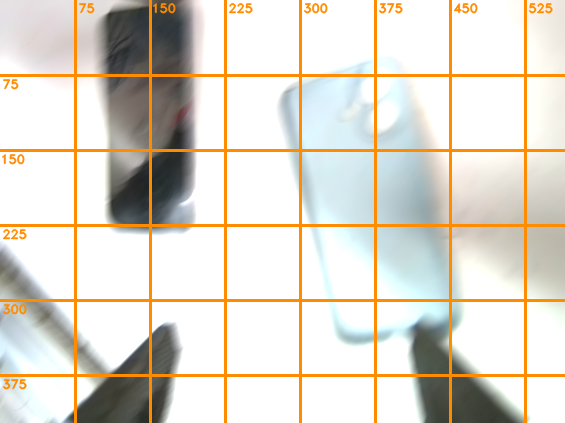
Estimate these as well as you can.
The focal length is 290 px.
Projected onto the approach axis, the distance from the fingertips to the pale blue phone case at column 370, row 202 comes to 8.2 centimetres.
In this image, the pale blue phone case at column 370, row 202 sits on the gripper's right.
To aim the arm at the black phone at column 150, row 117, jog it 9.6 centimetres left and 2.8 centimetres up.
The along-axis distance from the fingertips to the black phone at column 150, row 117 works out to 13.3 centimetres.
